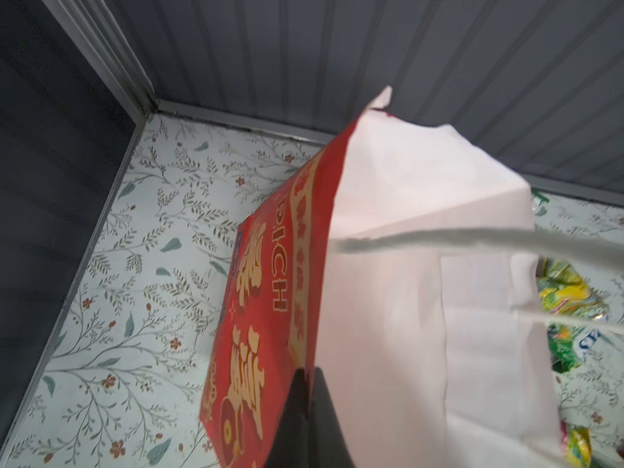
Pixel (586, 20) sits 11.1 inches from the camera.
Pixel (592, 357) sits 16.1 inches from the camera.
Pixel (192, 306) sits 14.8 inches from the camera.
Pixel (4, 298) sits 12.6 inches from the camera.
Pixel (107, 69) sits 15.2 inches from the camera.
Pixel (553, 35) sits 11.7 inches from the camera.
